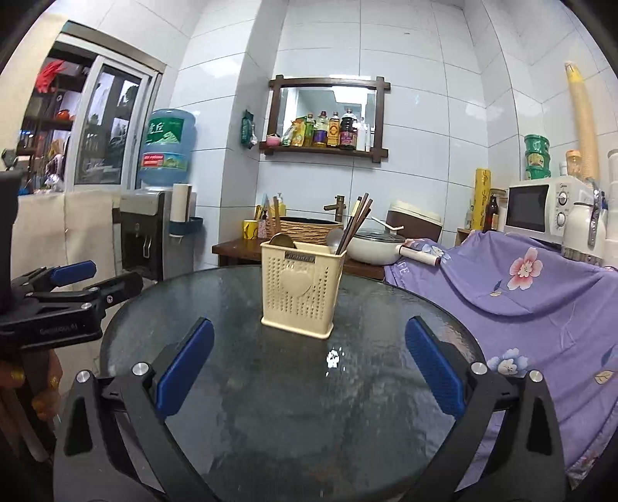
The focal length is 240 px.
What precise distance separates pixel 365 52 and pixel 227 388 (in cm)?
184.4

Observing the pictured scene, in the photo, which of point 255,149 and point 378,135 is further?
point 255,149

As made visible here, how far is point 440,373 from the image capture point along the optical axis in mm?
76

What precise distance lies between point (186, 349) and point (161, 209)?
103.1cm

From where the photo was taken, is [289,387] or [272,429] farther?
[289,387]

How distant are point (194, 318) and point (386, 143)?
4.437 feet

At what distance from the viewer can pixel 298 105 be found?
135.6 cm

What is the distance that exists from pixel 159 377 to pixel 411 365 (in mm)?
383

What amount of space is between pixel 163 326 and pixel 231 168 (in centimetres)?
98.3

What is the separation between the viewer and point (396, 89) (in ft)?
3.90

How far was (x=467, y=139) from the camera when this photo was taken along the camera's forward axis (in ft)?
3.77

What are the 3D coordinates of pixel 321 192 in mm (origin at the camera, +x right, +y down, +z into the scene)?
(76, -350, 1415)

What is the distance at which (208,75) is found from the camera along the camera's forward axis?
39.92 inches

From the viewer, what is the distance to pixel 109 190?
2.864 ft

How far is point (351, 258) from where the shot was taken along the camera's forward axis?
1061 millimetres

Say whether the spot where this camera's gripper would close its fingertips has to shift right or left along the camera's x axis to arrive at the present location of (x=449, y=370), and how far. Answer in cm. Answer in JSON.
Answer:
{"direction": "right", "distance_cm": 5.3}

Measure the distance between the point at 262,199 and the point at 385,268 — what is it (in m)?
0.92

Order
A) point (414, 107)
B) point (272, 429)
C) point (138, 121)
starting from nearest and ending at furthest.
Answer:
1. point (272, 429)
2. point (138, 121)
3. point (414, 107)

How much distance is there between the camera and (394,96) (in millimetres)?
1206

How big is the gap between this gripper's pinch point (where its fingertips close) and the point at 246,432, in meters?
0.19

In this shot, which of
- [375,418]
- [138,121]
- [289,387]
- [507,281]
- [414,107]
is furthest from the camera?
[414,107]

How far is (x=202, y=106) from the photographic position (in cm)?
105.2

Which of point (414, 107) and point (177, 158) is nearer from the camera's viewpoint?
point (177, 158)

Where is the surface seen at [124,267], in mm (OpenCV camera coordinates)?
(-985, 93, 993)

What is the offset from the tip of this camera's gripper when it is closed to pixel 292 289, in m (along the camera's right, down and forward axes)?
(-0.030, 0.032, 0.283)

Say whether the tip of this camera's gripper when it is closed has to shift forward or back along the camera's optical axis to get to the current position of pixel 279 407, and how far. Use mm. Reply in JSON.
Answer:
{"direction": "forward", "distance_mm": 112}

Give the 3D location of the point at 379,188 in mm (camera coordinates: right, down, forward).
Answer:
(424, -363, 1338)
